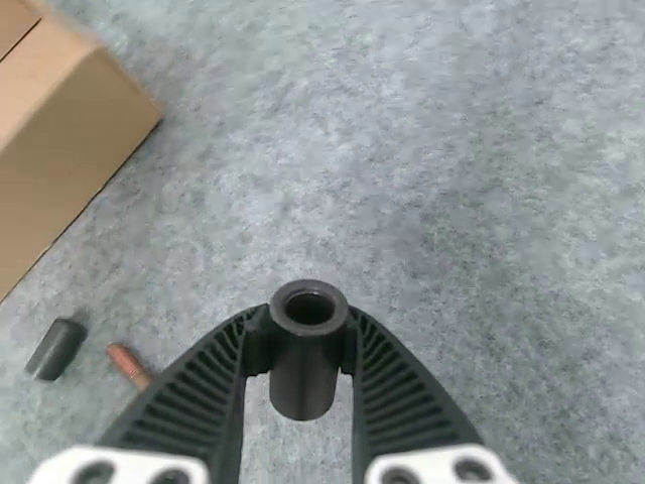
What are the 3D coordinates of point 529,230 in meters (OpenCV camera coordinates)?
(0.094, -0.006, 0.218)

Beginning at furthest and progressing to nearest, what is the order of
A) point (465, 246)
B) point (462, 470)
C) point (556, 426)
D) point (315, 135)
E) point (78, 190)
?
1. point (78, 190)
2. point (315, 135)
3. point (465, 246)
4. point (556, 426)
5. point (462, 470)

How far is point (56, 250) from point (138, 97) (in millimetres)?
114

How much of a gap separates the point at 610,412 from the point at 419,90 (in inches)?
7.23

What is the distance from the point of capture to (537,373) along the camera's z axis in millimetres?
199

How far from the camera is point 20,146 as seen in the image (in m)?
0.248

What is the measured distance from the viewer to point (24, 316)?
289 mm

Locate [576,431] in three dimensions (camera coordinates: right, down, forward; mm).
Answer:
(101, 78, 188)

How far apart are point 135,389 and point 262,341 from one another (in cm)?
17.0

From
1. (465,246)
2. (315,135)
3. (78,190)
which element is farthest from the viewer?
(78,190)

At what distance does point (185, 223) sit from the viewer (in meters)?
0.276

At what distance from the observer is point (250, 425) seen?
22.8 cm

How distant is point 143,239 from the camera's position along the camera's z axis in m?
0.281

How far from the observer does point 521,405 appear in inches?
7.76

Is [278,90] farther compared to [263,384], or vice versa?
[278,90]

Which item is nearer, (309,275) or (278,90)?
(309,275)

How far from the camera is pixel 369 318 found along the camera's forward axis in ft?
0.399

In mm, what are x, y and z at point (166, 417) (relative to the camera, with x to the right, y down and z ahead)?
(-31, 33, 86)

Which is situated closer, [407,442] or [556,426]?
[407,442]

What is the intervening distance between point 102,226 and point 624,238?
29.4cm

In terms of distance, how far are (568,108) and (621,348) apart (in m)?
0.119

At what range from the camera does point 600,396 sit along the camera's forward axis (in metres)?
0.190
